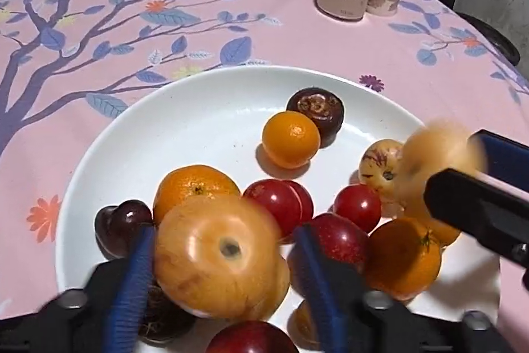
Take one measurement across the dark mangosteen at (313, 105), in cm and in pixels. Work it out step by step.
Actual span ≈ 4.0 cm
Edges: (299, 90), (338, 131)
Span in pixels = sqrt((338 - 299)^2 + (131 - 90)^2) = 57 px
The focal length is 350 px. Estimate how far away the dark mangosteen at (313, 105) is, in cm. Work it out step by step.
Distance from the camera = focal length * actual span / span in pixels = 350 * 4.0 / 57 = 24.6 cm
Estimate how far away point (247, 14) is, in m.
0.383
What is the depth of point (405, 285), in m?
0.151
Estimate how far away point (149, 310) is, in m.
0.141
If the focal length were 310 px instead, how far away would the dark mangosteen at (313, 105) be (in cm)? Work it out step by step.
Distance from the camera = focal length * actual span / span in pixels = 310 * 4.0 / 57 = 21.8 cm
